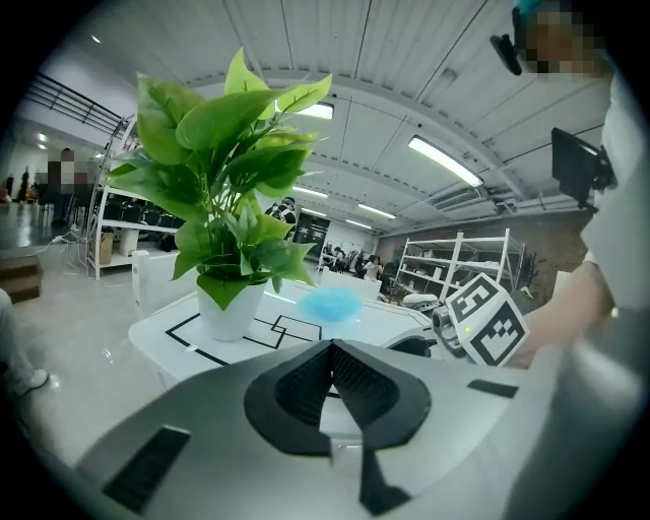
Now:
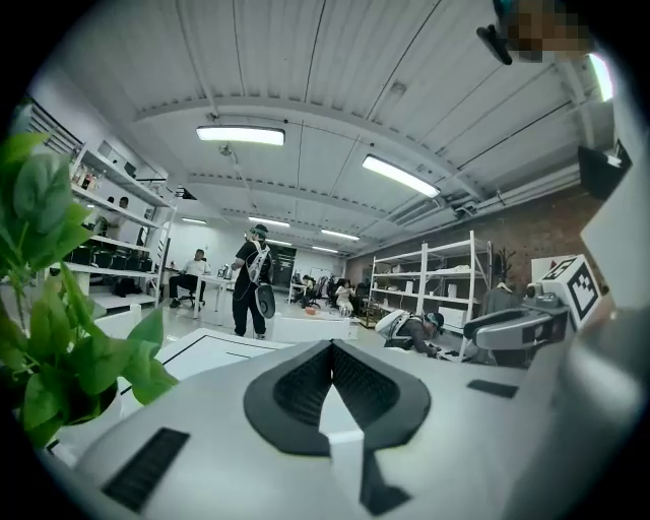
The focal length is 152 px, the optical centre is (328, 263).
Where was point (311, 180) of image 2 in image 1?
[354, 154]
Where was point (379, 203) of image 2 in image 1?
[420, 184]
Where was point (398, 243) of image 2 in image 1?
[434, 228]
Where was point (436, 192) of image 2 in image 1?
[479, 182]
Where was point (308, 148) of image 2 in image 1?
[354, 123]
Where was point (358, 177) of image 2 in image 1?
[402, 155]
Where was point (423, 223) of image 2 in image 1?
[462, 212]
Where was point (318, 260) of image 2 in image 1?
[350, 234]
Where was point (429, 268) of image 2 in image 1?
[460, 258]
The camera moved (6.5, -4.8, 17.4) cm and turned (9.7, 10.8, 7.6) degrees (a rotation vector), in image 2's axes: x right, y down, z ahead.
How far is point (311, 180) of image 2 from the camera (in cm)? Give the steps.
Same point in image 1: (354, 154)
Lens distortion: too large to triangulate
Estimated depth ~ 274.1 cm
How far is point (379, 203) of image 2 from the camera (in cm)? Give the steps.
Same point in image 1: (420, 184)
Lens distortion: too large to triangulate
Estimated depth ~ 319.5 cm
